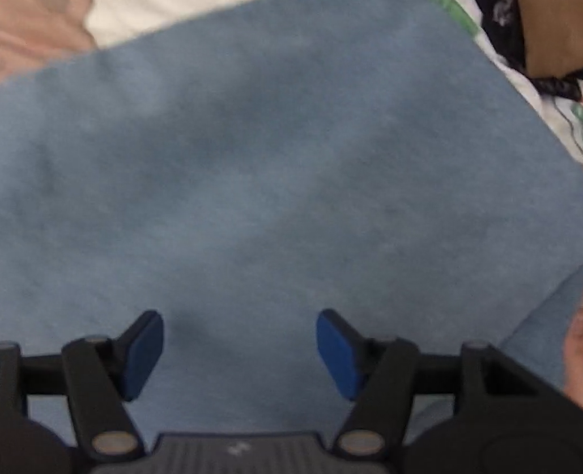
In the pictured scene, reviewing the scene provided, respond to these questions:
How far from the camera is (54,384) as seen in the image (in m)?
0.081

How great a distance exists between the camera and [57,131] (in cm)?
16.5

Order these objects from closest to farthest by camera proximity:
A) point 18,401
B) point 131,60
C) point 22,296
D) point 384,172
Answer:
point 18,401 < point 22,296 < point 131,60 < point 384,172

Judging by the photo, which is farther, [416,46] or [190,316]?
[416,46]

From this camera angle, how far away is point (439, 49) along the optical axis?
260mm

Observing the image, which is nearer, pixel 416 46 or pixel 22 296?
pixel 22 296

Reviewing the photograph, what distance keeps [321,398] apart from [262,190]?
0.339ft

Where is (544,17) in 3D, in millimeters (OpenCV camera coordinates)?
(206, -163, 243)

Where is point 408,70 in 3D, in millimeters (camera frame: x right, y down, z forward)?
(79, -106, 246)

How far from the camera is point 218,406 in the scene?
17.0 centimetres

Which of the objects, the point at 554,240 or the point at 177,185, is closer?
the point at 177,185

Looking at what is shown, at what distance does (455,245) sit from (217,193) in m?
0.137

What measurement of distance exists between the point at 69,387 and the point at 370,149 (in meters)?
0.194

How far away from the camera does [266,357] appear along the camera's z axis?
0.182m

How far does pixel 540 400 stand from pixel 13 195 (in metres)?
0.201

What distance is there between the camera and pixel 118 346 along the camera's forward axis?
9.5 centimetres

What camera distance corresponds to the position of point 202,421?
166 mm

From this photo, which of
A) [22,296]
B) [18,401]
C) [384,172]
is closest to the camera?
[18,401]

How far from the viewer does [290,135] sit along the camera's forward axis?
0.211 m

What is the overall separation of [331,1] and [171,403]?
256 millimetres

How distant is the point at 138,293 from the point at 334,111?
0.142 metres

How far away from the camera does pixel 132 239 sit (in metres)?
0.173

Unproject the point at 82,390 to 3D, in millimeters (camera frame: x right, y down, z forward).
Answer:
(-40, 31, 69)
